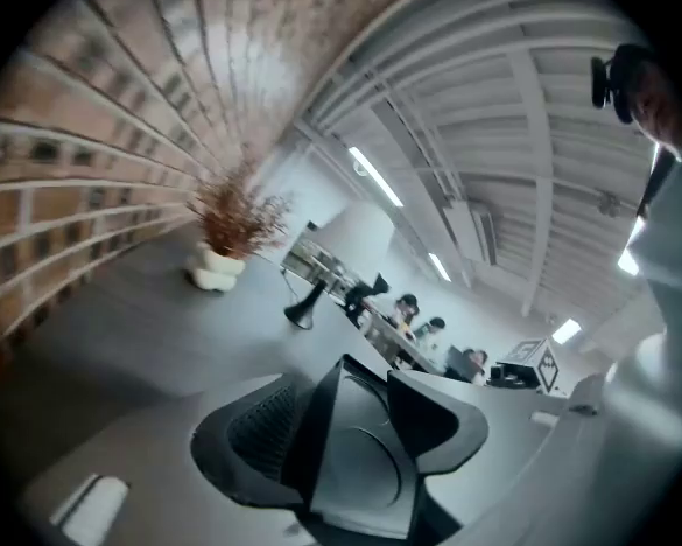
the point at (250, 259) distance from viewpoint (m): 0.7
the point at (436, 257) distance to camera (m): 4.1
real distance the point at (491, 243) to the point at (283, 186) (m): 3.8
